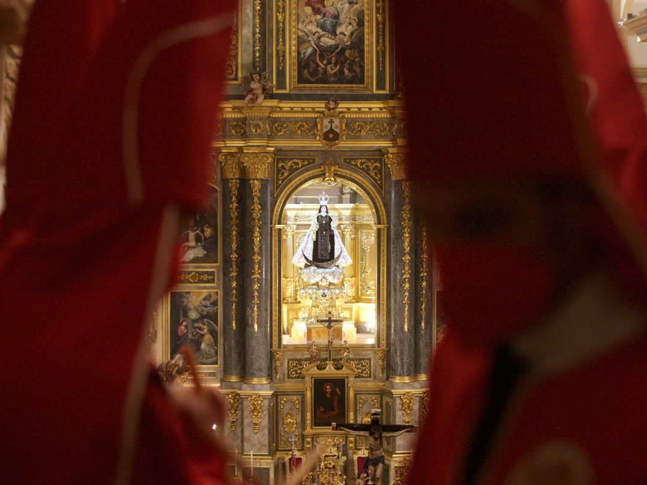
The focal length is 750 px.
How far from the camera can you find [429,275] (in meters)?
12.3

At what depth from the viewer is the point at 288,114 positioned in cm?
1239

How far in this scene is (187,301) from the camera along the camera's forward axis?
12.2m

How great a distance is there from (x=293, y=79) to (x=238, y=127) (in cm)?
120

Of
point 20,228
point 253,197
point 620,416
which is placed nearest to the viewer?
point 620,416

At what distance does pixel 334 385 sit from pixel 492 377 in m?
12.1

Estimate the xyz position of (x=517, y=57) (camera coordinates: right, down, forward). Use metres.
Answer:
(0.17, -0.16, 0.64)

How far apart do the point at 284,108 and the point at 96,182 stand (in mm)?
11796

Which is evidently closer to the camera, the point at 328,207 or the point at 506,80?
the point at 506,80

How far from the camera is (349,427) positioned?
32.3 feet

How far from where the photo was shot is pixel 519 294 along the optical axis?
0.67 meters

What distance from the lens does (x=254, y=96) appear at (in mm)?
11929

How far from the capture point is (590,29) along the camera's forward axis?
71cm

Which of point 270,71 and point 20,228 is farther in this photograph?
point 270,71

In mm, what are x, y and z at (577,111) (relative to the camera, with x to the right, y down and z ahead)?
(212, -109, 625)

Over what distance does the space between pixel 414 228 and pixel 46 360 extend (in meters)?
11.9

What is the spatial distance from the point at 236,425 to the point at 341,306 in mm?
2952

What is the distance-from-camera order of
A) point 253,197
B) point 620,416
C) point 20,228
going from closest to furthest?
point 620,416 < point 20,228 < point 253,197

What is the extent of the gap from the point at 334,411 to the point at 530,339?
12189mm

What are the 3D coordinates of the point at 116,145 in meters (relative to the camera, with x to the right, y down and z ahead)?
(-0.20, -0.10, 0.74)

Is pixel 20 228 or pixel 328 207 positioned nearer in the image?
pixel 20 228

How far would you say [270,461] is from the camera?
12.3 m

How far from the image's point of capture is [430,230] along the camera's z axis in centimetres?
70
